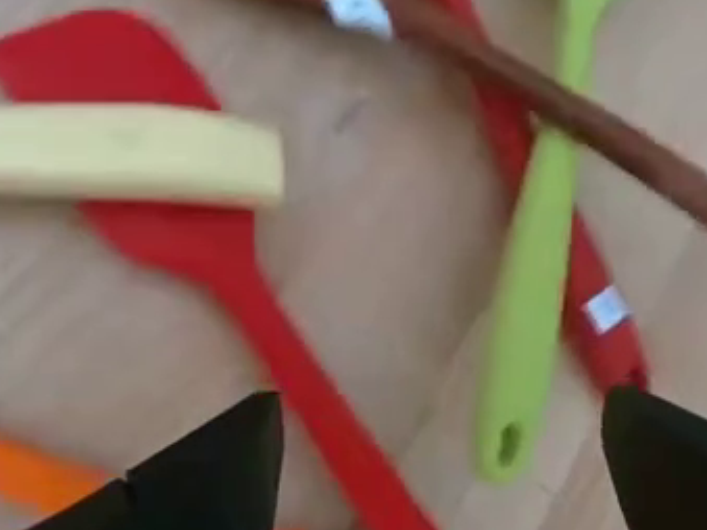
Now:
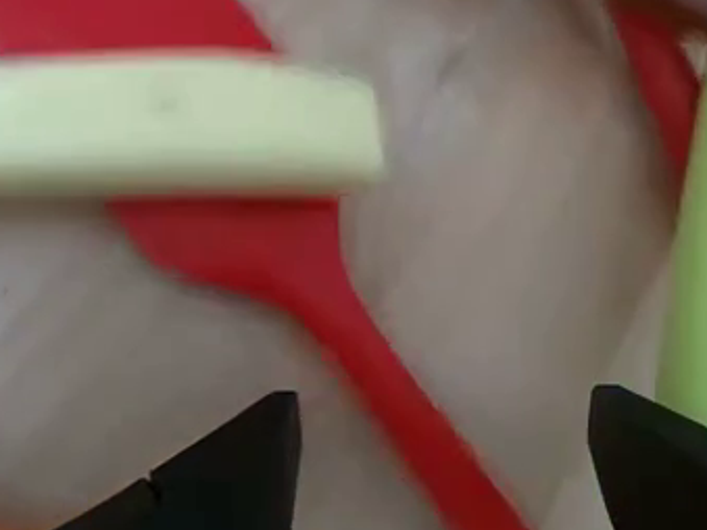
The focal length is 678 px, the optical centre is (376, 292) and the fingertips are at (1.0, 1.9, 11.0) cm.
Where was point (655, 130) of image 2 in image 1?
[498, 172]
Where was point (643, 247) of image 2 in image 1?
[489, 258]
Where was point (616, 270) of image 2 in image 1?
[467, 273]
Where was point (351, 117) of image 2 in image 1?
[262, 156]
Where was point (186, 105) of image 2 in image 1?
[143, 141]
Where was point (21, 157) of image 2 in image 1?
[23, 171]
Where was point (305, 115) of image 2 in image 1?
[228, 153]
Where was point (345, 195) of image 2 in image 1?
[258, 209]
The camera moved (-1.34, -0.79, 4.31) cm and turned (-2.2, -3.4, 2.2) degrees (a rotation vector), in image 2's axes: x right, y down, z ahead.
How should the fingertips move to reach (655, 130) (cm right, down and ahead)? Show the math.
Same point in image 1: (498, 172)
Lens distortion: small
With the camera's turn undone = (498, 172) rotated by (2.2, 3.4, -2.2) degrees = (536, 138)
Shift in x = 536 - 655 = -119 px
Pixels from centre = 536 - 376 = 160 px
Depth = (focal length * move right - pixels from centre * move ahead) / shift = (678 * (-1.34) - 160 * 4.31) / (-119) = (-908.52 - 689.6) / (-119) = -1598.12 / (-119) = 13.4 cm
Right of the camera = (x - centre x) * depth / focal length = (655 - 376) * 13.4 / 678 = 5.5 cm
Down from the camera = (y - centre y) * depth / focal length = (130 - 292) * 13.4 / 678 = -3.2 cm
Offset = (right, down, depth) - fingertips = (5.5, -3.2, 13.4) - (1.0, 1.9, 11.0) = (4.5, -5.1, 2.4) cm
Between the fingers? no
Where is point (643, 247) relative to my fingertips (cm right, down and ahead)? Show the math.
Same point in image 1: (489, 258)
Lens distortion: small
With the camera's turn undone = (489, 258) rotated by (2.2, 3.4, -2.2) degrees = (529, 226)
Shift in x = 529 - 643 = -114 px
Pixels from centre = 529 - 376 = 153 px
Depth = (focal length * move right - pixels from centre * move ahead) / shift = (678 * (-1.34) - 153 * 4.31) / (-114) = (-908.52 - 659.43) / (-114) = -1567.95 / (-114) = 13.8 cm
Right of the camera = (x - centre x) * depth / focal length = (643 - 376) * 13.8 / 678 = 5.4 cm
Down from the camera = (y - centre y) * depth / focal length = (247 - 292) * 13.8 / 678 = -0.9 cm
Offset = (right, down, depth) - fingertips = (5.4, -0.9, 13.8) - (1.0, 1.9, 11.0) = (4.4, -2.8, 2.8) cm
Between the fingers? no
